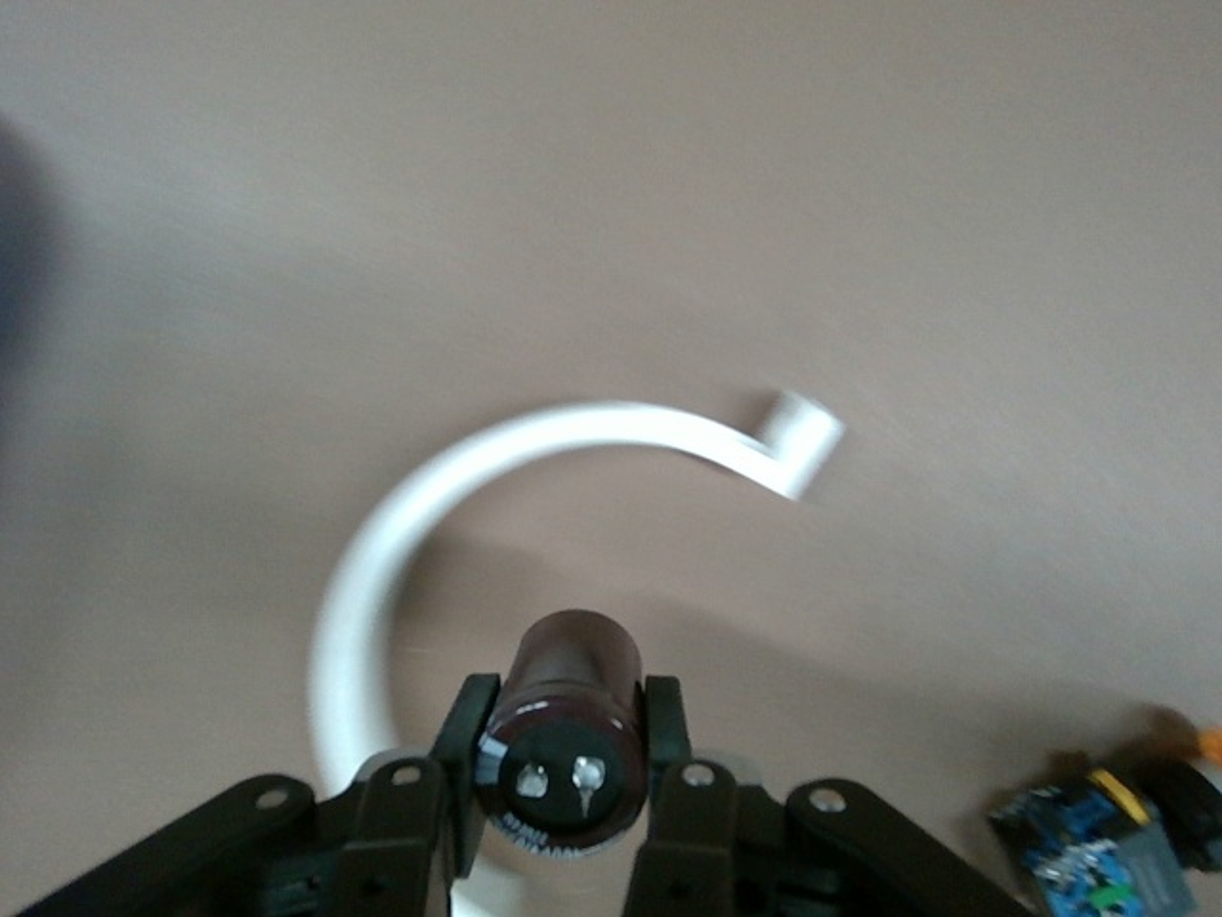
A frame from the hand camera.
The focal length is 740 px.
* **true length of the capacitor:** 0.05 m
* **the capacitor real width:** 0.03 m
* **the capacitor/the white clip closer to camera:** the capacitor
